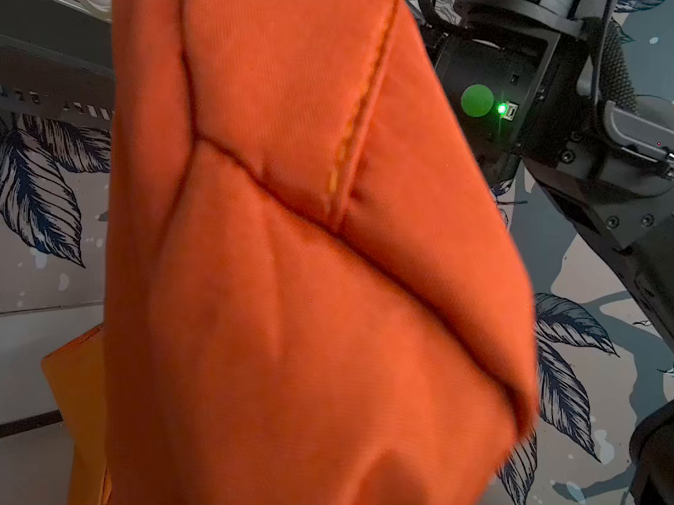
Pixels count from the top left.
Looking through the camera, the surface at (43, 122) is about 55 cm away.
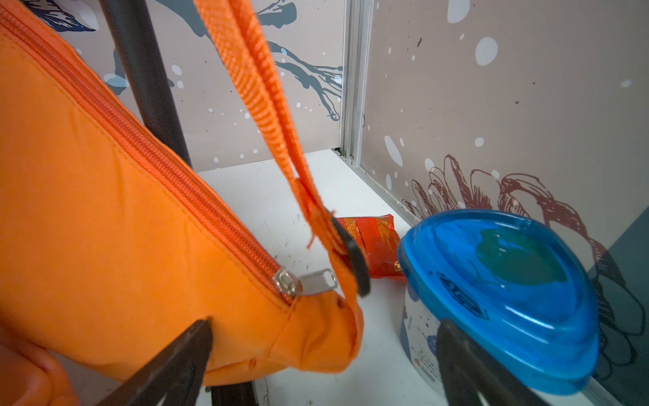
Looking through the camera, the surface at (241, 153) is about 48 cm away.
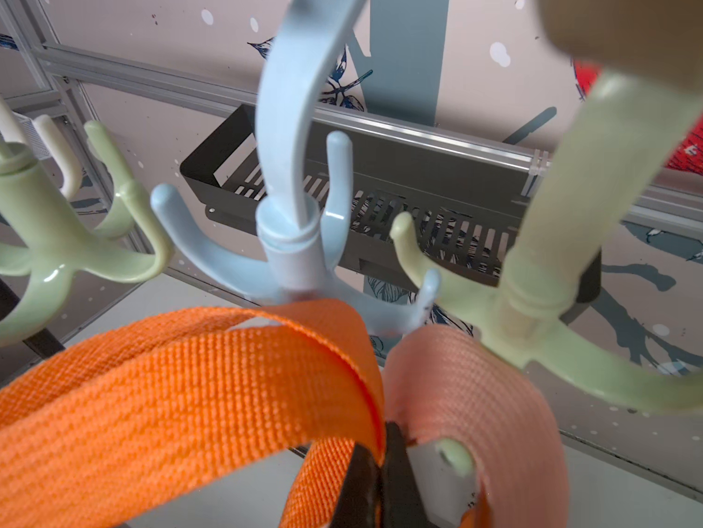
Looking through the camera, the surface at (368, 137) is about 34 cm away.
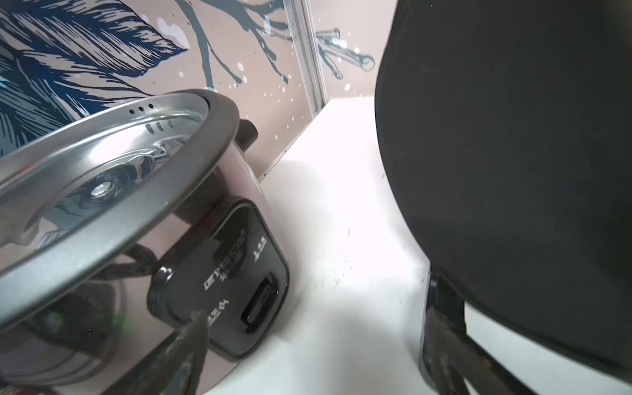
Looking through the camera, the surface at (62, 83) is about 23 cm away.
